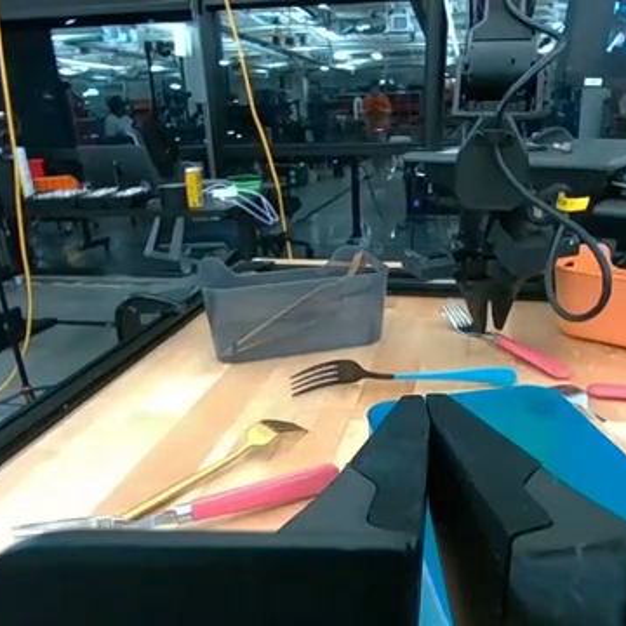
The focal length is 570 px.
Operator: Camera view: the fork @ (338, 372) left or right of the gripper?
Robot: left
Operator: Distance the end effector must still advance to draw level with the fork @ (338, 372) (m)?
Robot: 0.380
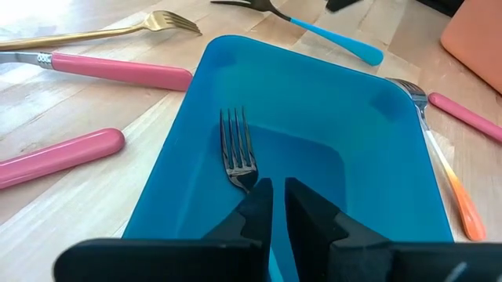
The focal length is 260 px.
Operator: Camera view: the silver fork @ (241, 168) left or right of the gripper?
Robot: left
Operator: Distance the end effector must still advance to draw level with the gold fork @ (161, 19) (m)?
Robot: 0.155
